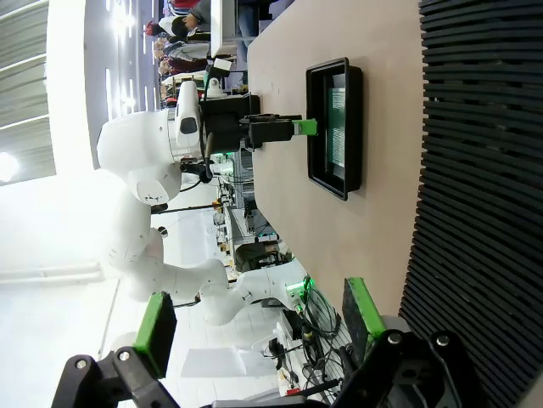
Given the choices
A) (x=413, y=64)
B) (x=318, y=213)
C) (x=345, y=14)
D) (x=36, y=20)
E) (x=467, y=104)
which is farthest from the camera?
(x=36, y=20)

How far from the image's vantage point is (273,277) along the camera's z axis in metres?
1.090

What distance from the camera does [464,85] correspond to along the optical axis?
194 mm

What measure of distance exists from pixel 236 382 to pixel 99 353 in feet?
5.469

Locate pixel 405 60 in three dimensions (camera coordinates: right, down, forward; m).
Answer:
(0.142, -0.159, 0.280)

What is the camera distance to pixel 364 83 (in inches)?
14.48

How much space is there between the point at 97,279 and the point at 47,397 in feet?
7.431

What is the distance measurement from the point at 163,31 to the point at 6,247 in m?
3.918

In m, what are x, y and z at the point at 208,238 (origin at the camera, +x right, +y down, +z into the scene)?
(-0.603, 0.263, 2.848)

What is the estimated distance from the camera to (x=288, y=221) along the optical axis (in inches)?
31.24

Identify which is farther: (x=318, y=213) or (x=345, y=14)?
(x=318, y=213)

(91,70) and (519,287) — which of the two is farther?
(91,70)

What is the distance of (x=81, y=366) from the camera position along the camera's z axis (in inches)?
3.30

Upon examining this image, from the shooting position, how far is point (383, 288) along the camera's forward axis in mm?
390

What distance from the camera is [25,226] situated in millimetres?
3429

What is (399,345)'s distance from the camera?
90 millimetres

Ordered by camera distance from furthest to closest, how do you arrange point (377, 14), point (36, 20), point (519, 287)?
point (36, 20) → point (377, 14) → point (519, 287)

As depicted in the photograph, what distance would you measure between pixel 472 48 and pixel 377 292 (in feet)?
1.083

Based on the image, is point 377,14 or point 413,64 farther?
point 377,14

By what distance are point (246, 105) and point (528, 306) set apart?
0.443m

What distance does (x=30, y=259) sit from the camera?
357.1 cm

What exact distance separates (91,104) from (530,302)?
14.905ft

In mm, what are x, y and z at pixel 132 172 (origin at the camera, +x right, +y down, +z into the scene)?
(-213, -57, 435)
